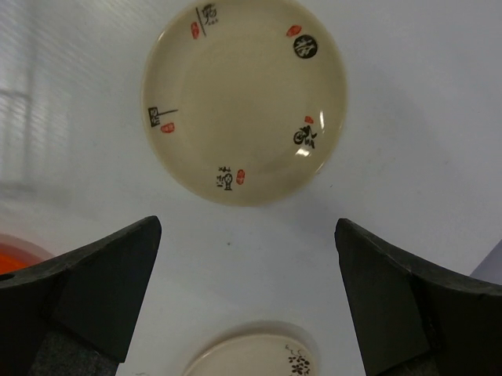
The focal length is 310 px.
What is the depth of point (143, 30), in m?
0.204
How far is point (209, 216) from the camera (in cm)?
25.9
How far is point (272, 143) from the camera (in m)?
0.250
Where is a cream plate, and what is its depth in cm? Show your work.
Location: (245, 86)
Endpoints: (142, 103), (346, 103)
Size in the image = 346 - 142 = 204 px
True size ≈ 15.6 cm
Distance = focal length · true size / size in the image = 310 · 15.6 / 204 = 23.7 cm
